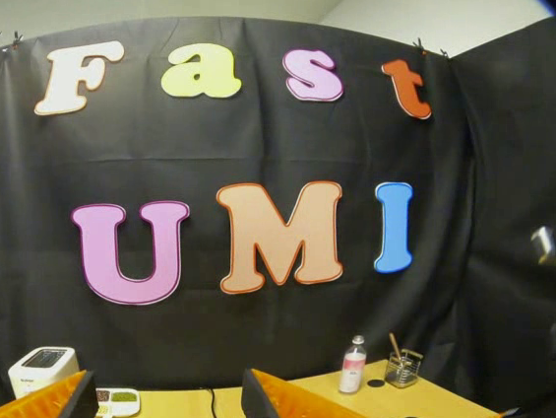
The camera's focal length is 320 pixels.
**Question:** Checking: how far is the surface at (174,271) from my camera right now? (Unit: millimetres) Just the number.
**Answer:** 753

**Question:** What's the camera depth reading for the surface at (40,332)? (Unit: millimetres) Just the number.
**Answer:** 601

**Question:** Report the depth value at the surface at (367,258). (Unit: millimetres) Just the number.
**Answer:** 973

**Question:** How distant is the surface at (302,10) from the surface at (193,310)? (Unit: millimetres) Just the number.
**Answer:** 2025

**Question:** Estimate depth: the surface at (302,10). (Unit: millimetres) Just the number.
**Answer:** 1676

